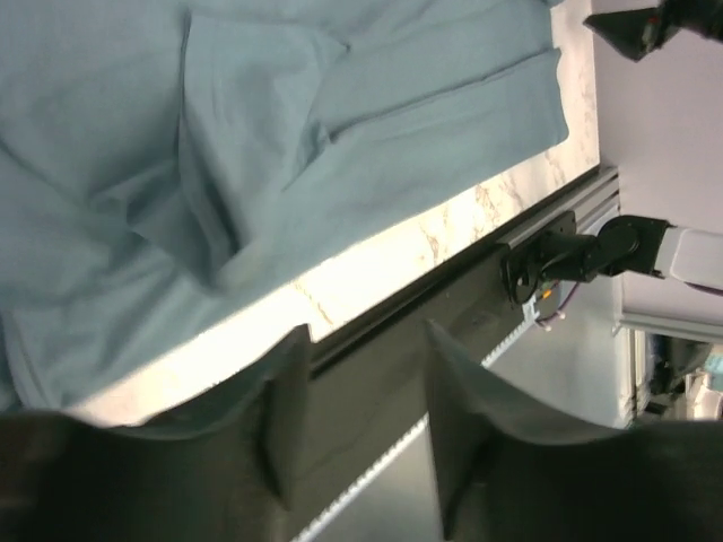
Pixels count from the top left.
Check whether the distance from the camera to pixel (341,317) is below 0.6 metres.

Yes

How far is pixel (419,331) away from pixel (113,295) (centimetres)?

27.7 centimetres

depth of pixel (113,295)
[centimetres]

25.3 centimetres

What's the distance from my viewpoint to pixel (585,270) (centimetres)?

53.0 centimetres

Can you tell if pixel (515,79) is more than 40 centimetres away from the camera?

Yes

